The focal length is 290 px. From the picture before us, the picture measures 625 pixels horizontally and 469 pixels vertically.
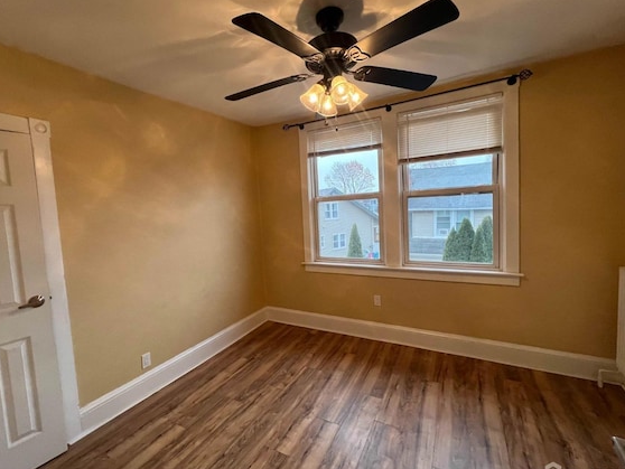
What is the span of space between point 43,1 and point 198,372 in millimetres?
2701

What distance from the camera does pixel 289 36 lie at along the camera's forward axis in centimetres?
124

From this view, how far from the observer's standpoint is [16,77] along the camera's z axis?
64.9 inches

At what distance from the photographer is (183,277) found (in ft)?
8.75

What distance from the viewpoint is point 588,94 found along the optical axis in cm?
217

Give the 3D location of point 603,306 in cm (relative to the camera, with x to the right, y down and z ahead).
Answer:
(217, 53, 227)

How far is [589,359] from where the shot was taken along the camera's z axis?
2.33m

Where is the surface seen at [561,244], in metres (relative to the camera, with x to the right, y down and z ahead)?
(1.94, 0.07, 2.34)

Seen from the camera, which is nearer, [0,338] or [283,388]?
[0,338]

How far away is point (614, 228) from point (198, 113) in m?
3.52

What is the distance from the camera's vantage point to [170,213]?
2.55 metres

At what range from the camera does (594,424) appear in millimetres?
1907

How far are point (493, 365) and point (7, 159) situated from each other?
3753mm

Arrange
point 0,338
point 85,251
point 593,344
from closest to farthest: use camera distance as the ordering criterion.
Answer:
point 0,338 → point 85,251 → point 593,344

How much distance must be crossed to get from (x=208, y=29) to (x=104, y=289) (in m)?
1.86

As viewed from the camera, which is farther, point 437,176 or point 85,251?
point 437,176

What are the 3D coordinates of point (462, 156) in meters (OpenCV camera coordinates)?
(1.31, -0.70, 2.60)

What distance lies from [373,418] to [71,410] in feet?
6.53

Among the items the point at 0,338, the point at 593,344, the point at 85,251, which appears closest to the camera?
the point at 0,338

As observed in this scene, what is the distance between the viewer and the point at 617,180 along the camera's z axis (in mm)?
2147

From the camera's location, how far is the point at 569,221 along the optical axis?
2300 mm

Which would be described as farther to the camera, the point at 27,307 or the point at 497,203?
the point at 497,203

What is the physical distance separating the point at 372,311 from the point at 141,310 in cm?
217
